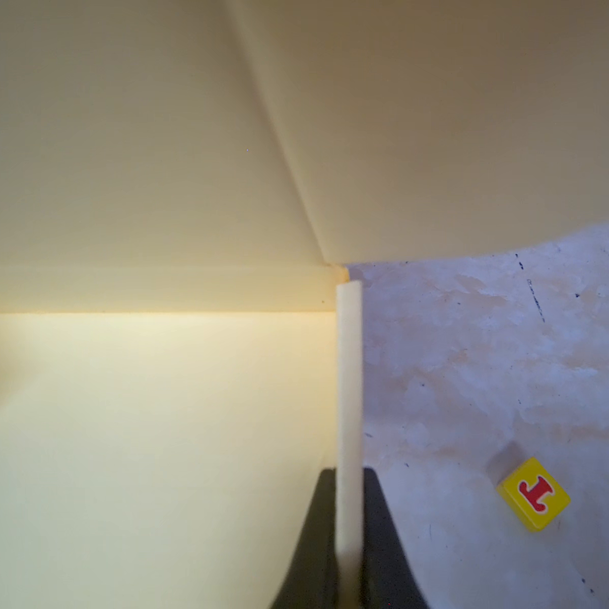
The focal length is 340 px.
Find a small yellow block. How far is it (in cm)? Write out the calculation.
Location: (531, 491)
Edge pixels: (514, 511), (553, 479)
Apparent size = sqrt((553 - 514)^2 + (511 - 479)^2) = 50 px
Physical size: about 3.1 cm
Depth = focal length * physical size / apparent size = 340 * 3.1 / 50 = 21.1 cm
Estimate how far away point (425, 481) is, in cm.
24.4
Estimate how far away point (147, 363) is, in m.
0.122
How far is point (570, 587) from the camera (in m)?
0.205
